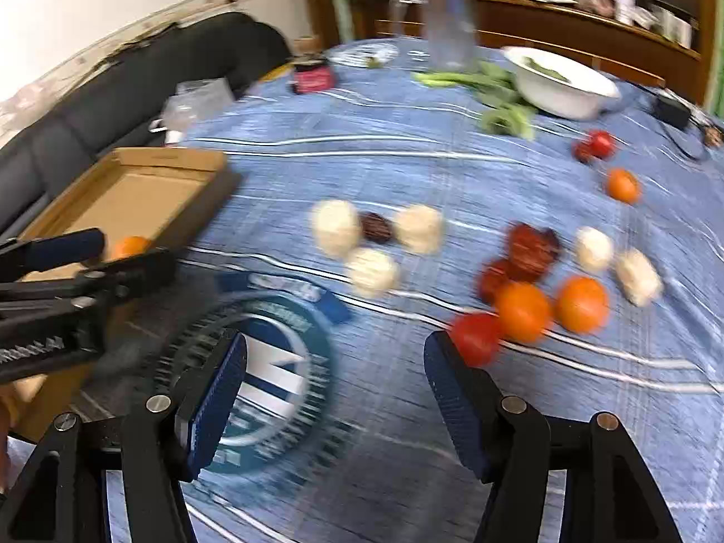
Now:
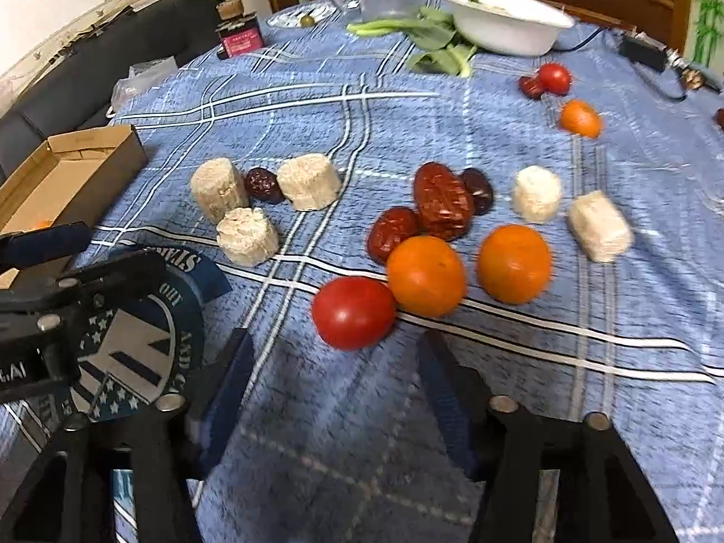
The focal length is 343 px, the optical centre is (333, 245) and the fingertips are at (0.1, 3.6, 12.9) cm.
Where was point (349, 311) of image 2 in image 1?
[475, 339]
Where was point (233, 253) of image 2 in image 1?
[363, 288]
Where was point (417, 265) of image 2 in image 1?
[520, 305]
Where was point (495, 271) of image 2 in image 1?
[570, 311]
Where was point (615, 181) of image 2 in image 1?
[650, 240]
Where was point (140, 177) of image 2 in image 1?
[232, 203]
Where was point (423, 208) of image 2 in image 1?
[517, 260]
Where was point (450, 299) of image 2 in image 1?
[539, 331]
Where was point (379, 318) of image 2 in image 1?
[493, 344]
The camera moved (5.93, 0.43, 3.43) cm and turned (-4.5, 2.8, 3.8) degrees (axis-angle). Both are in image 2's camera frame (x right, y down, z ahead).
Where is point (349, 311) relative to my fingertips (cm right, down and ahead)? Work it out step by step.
Match in image 1: (475, 339)
Lens distortion: too large to triangulate
Estimated depth: about 12.4 cm
Right of the camera = (x - centre x) * depth / focal length = (349 - 333) * 12.4 / 343 = 0.6 cm
Down from the camera = (y - centre y) * depth / focal length = (311 - 245) * 12.4 / 343 = 2.4 cm
From the fingertips = (right, down, depth) - fingertips = (0.6, 2.4, 12.4) - (0.1, 3.6, 12.9) = (0.5, -1.2, -0.5) cm
Between the fingers? maybe
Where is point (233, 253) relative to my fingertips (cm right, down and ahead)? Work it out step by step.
Match in image 1: (363, 288)
Lens distortion: small
Corrected for the turn = (363, 288) rotated by (4.5, -2.8, -3.8) degrees = (348, 259)
Disparity in x = 348 - 233 = 115 px
Pixels from centre = 348 - 333 = 15 px
Depth = (focal length * move right - pixels from centre * move ahead) / disparity = (343 * 5.93 - 15 * 3.43) / 115 = (2033.99 - 51.45) / 115 = 1982.54 / 115 = 17.2 cm
Right of the camera = (x - centre x) * depth / focal length = (233 - 333) * 17.2 / 343 = -5.0 cm
Down from the camera = (y - centre y) * depth / focal length = (253 - 245) * 17.2 / 343 = 0.4 cm
From the fingertips = (right, down, depth) - fingertips = (-5.0, 0.4, 17.2) - (0.1, 3.6, 12.9) = (-5.1, -3.2, 4.3) cm
Between the fingers? no
